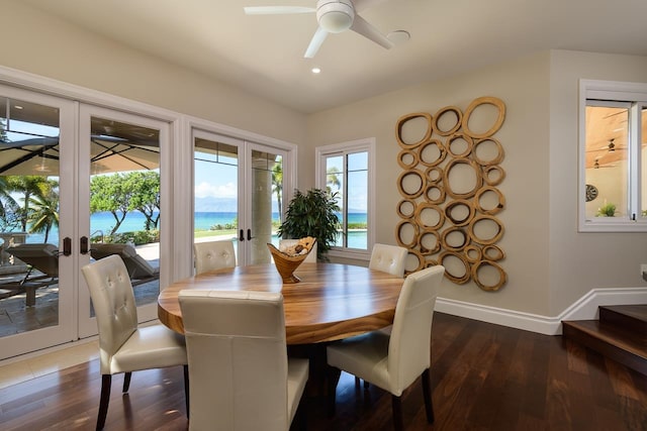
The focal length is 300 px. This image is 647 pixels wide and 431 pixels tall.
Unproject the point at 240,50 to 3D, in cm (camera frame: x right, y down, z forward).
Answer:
(-84, -166, 303)

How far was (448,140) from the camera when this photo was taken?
3545mm

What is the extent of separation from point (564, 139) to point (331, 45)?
8.28 feet

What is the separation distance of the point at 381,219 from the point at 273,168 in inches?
71.0

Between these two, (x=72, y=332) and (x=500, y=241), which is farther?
(x=500, y=241)

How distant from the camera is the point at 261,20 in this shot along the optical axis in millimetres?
2549

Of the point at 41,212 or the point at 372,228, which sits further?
the point at 372,228

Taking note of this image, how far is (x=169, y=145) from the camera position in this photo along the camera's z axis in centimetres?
332

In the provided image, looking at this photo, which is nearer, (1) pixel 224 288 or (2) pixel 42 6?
(1) pixel 224 288

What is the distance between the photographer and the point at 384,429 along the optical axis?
1.68m

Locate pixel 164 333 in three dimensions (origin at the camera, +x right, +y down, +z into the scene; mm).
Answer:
(-962, 714, 1816)

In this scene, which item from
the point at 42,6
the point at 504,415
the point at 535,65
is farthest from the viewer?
the point at 535,65

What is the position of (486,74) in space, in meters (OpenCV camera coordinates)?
(1.82, -1.57, 3.35)

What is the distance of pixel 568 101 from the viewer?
3041mm

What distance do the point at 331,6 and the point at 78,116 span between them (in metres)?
2.43

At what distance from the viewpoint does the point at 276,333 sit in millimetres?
1109

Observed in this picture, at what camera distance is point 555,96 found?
3004 millimetres

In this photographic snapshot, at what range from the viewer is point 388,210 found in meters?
4.13

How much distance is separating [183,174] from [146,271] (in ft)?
3.65

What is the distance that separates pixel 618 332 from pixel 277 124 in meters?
4.53

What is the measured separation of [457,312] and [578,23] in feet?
9.89

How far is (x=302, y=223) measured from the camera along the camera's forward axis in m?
4.19

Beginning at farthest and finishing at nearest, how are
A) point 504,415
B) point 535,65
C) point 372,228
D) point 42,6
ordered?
1. point 372,228
2. point 535,65
3. point 42,6
4. point 504,415
